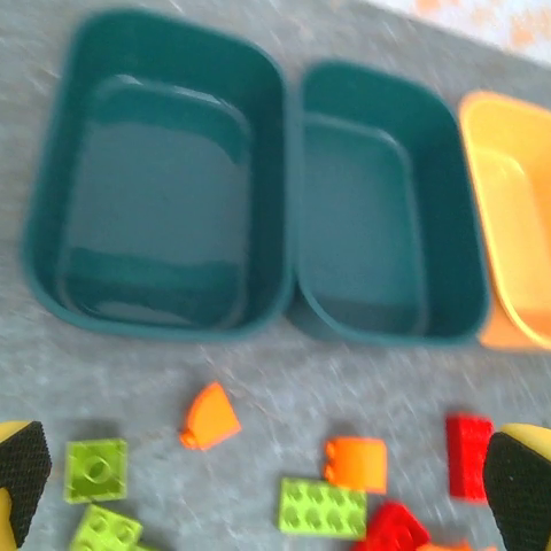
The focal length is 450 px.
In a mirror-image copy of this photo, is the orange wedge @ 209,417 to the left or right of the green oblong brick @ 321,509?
right
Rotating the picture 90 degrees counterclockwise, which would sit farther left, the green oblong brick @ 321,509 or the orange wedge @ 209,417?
the orange wedge
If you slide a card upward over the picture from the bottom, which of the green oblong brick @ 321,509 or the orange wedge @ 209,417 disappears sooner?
the green oblong brick
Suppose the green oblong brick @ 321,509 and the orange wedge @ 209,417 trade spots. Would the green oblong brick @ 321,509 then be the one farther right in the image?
no
